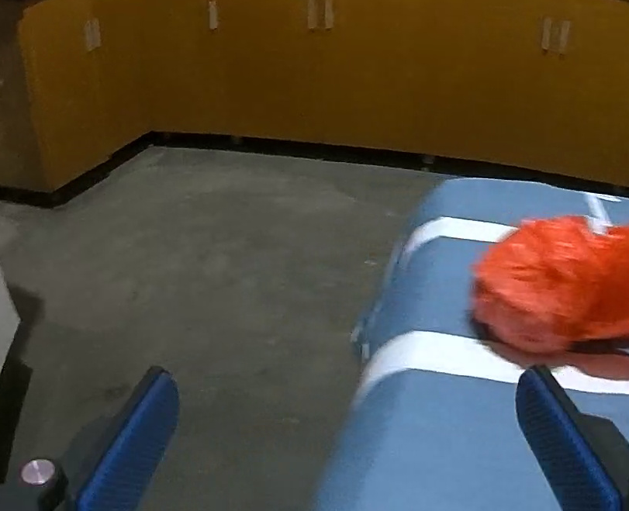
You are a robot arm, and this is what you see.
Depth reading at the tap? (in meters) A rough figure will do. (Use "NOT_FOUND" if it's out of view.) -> NOT_FOUND
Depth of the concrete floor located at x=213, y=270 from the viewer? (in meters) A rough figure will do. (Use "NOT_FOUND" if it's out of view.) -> 1.2
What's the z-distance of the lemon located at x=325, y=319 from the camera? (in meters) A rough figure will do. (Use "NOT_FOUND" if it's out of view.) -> NOT_FOUND
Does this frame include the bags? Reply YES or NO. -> YES
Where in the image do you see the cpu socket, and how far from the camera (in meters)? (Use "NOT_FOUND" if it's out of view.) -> NOT_FOUND
